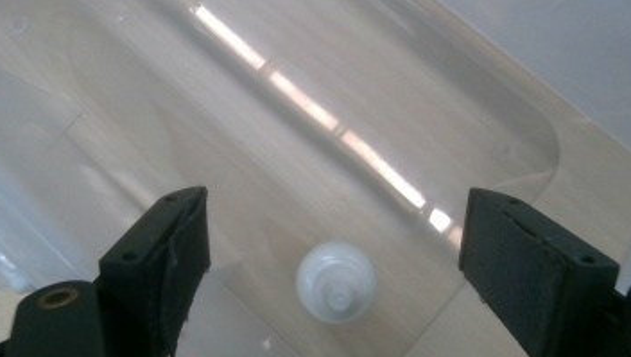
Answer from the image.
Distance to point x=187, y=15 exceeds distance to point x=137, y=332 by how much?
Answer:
151 mm
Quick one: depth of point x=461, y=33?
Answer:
217 mm
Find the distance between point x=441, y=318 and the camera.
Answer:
198 mm
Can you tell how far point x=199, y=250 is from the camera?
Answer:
93 mm
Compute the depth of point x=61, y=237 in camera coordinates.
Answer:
203 mm
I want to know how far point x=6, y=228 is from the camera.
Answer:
107 mm
